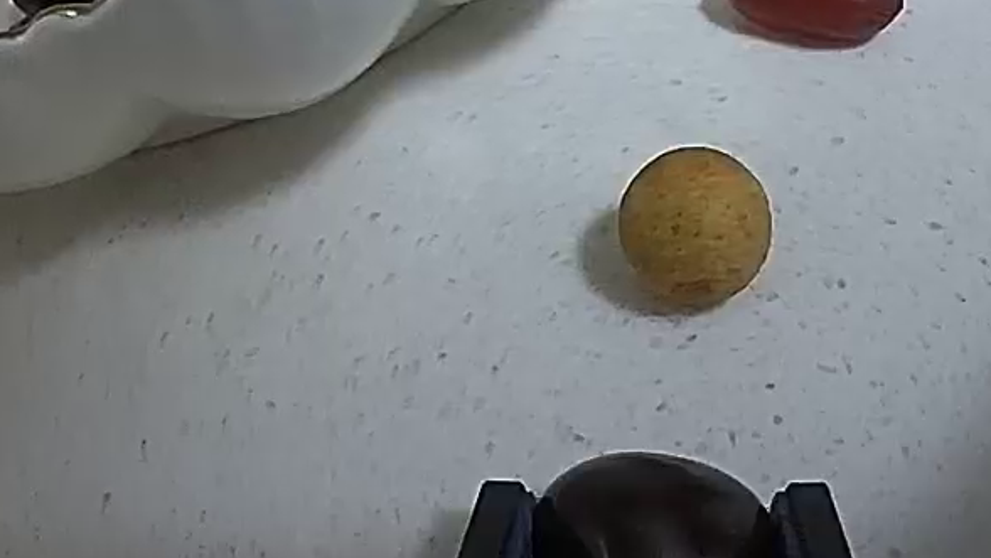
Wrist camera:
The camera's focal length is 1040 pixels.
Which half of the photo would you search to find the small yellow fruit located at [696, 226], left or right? right
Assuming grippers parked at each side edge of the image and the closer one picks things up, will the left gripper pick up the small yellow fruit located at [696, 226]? no
